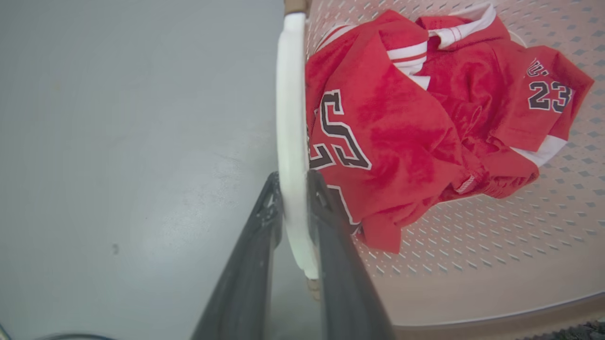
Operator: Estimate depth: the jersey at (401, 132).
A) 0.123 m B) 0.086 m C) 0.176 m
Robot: C) 0.176 m
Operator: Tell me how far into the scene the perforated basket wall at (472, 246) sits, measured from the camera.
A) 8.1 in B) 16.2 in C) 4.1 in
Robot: A) 8.1 in
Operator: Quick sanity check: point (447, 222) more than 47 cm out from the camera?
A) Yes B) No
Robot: B) No
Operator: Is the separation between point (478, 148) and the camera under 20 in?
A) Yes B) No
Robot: A) Yes
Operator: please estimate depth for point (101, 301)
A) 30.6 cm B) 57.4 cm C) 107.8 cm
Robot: A) 30.6 cm
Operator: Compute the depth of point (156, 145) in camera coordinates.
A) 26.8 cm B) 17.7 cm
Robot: A) 26.8 cm
